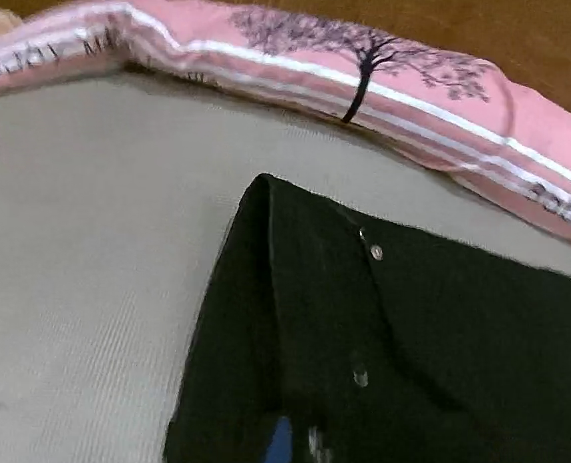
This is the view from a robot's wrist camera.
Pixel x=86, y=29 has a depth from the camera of 32.4 cm.
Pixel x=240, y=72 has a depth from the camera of 34.6 cm.
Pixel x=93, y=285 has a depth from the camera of 22.9 cm.
